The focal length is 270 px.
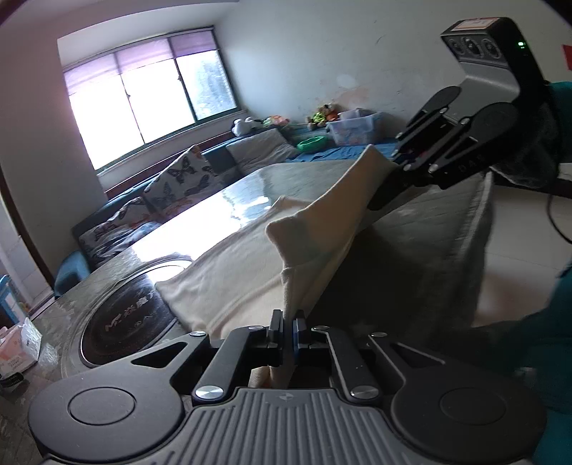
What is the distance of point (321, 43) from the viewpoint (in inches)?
74.35

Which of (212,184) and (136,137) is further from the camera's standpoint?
(136,137)

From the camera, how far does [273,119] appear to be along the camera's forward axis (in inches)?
105.59

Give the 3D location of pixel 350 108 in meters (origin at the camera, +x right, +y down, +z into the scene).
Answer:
(0.582, -1.333, 2.169)

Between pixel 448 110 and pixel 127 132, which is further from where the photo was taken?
pixel 127 132

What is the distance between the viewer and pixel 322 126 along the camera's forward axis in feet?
7.67

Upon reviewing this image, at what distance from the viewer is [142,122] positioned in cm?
239.7

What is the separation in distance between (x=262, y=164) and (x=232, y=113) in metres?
1.30

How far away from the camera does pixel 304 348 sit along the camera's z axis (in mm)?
108

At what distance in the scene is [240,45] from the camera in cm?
245.7

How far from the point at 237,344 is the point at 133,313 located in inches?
13.03

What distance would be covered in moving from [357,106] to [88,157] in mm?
2369

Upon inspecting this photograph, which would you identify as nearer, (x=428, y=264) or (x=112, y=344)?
(x=428, y=264)

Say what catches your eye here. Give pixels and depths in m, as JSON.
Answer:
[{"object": "round quilted table", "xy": [422, 243], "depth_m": 0.277}, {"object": "cream garment", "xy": [229, 279], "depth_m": 0.327}]

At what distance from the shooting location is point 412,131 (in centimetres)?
21.5

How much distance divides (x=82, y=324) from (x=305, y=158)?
2.07 metres

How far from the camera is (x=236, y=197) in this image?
66.2cm

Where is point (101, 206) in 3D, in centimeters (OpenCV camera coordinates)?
(-152.7, -37.5, 176.3)
